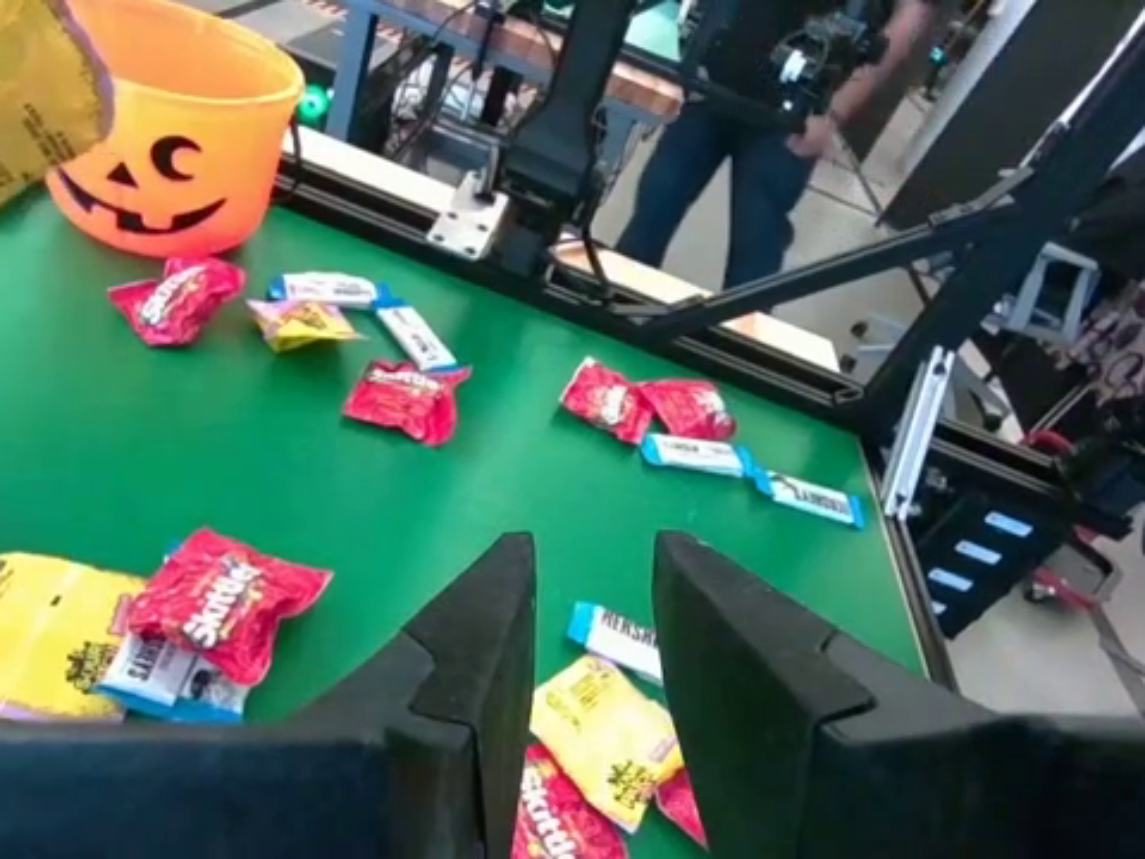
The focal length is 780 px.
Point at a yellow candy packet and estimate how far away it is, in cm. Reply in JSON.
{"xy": [296, 323], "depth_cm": 53.1}
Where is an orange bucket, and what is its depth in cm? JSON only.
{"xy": [163, 192], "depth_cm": 51.5}
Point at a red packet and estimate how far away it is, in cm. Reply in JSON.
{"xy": [223, 592], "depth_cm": 35.6}
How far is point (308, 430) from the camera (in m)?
0.49
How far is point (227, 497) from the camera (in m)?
0.43
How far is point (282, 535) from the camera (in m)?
0.42
